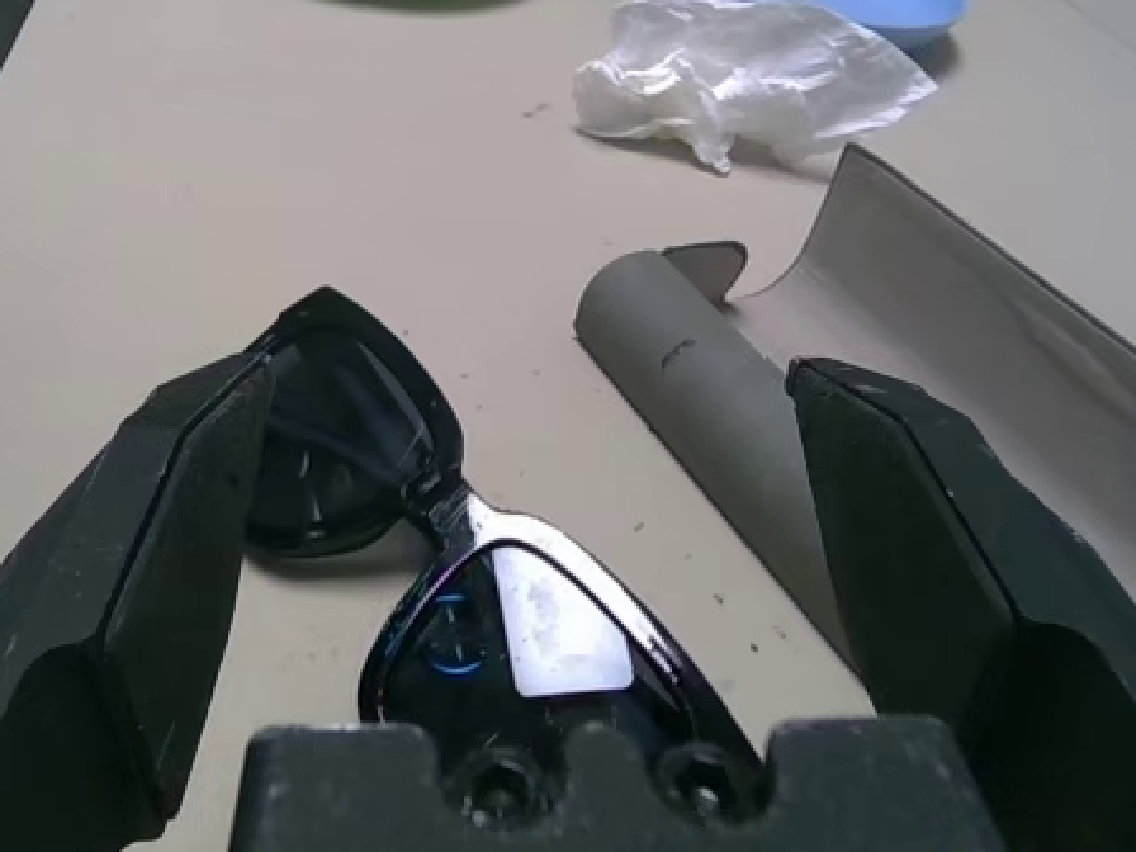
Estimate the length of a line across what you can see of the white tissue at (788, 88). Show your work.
Real size ≈ 12.5 cm
Endpoints: (577, 78), (926, 96)
Size in pixels = sqrt((926 - 577)^2 + (96 - 78)^2) = 349 px
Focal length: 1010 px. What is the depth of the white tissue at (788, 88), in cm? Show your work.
Depth = focal length * real size / size in pixels = 1010 * 12.5 / 349 = 36.2 cm
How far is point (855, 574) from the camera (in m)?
0.104
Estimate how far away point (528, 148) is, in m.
0.351
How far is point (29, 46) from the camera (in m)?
0.332
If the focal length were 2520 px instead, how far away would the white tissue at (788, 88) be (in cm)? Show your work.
Depth = focal length * real size / size in pixels = 2520 * 12.5 / 349 = 90.3 cm
